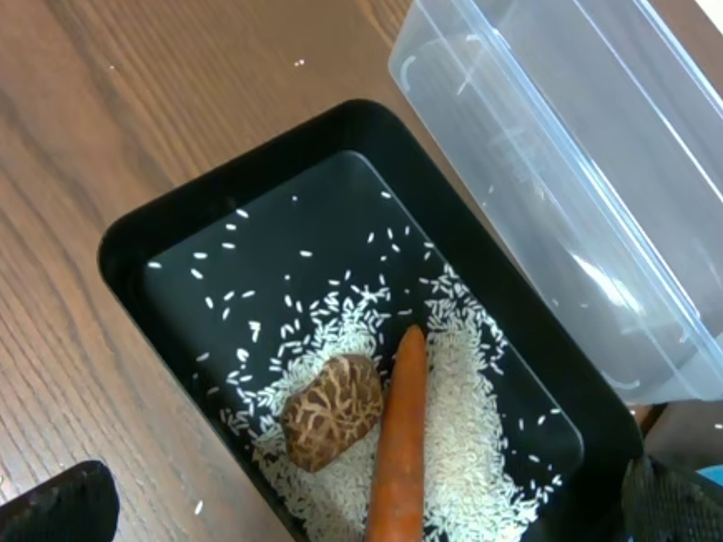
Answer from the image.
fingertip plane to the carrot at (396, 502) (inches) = 5
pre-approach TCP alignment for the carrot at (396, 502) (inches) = right 0, then down 5
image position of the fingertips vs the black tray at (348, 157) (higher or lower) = lower
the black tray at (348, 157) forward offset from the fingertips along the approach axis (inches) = 11
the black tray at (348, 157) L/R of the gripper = left
